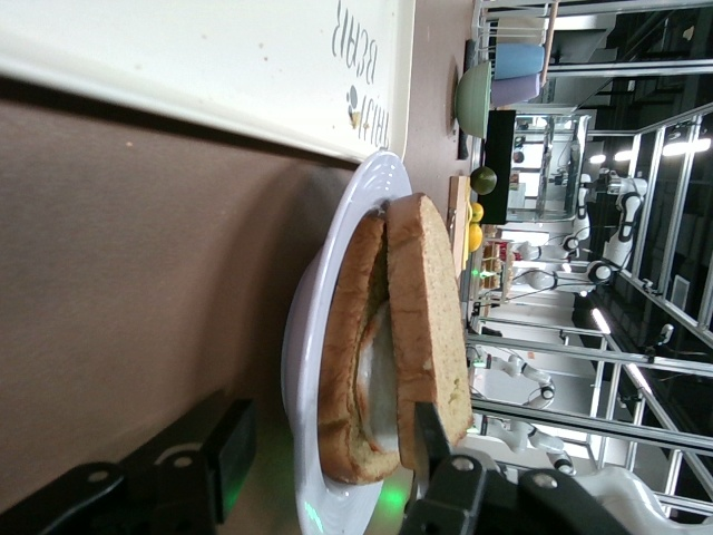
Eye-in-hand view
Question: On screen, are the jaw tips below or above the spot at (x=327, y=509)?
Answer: Above.

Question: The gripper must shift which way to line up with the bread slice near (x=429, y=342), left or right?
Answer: Right.

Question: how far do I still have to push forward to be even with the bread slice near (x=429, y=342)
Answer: Around 1.7 inches.

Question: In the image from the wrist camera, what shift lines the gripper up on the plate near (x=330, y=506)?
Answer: Left 0.2 inches and down 2.2 inches.

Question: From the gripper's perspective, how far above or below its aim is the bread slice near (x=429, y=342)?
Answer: Up 1.0 inches.

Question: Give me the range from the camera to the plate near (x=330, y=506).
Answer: Around 8.3 inches.

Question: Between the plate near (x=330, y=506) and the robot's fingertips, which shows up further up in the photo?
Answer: The robot's fingertips.

